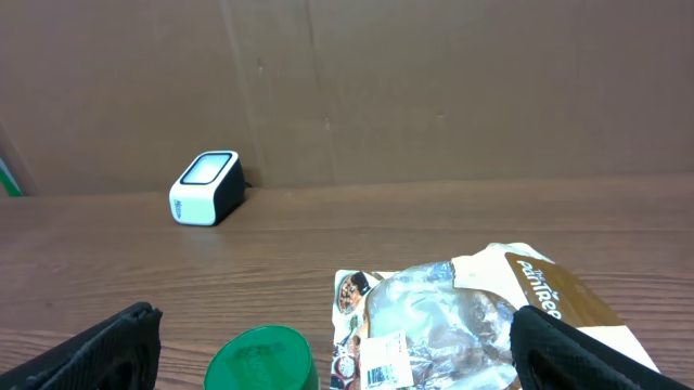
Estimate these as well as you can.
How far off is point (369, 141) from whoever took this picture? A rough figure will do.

The camera is 61 cm from point (369, 141).

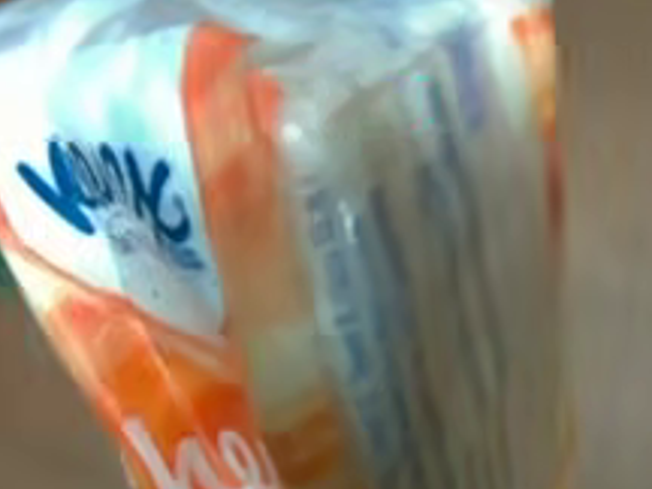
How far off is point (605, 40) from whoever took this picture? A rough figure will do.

The camera is 41 cm from point (605, 40).

